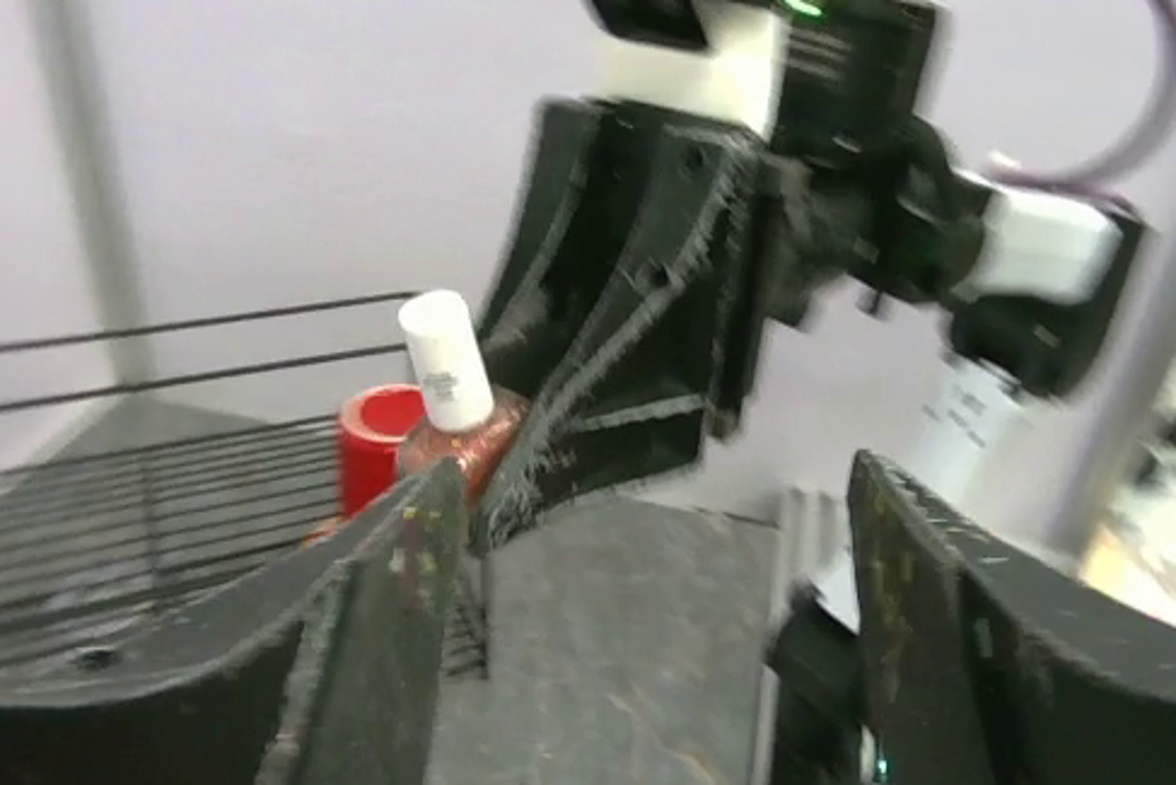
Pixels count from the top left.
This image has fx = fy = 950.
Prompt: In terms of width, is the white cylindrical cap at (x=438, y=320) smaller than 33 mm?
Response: Yes.

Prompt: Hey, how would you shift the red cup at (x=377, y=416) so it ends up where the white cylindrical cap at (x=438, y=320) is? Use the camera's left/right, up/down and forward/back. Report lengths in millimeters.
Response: Right 148 mm / up 47 mm / back 437 mm.

